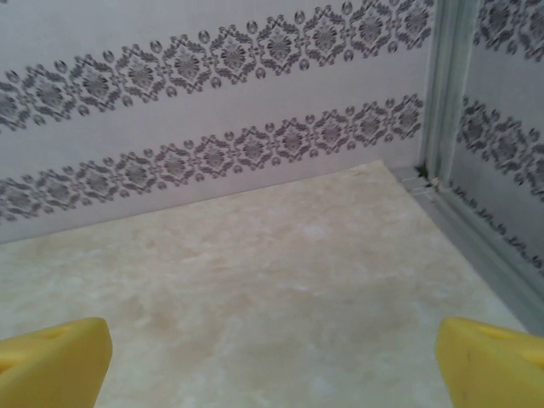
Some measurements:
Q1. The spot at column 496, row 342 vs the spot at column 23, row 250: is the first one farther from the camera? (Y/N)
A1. N

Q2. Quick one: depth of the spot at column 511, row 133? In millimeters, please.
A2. 371 mm

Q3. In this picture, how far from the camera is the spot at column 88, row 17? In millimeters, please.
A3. 364 mm

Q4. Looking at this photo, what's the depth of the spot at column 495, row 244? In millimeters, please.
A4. 401 mm

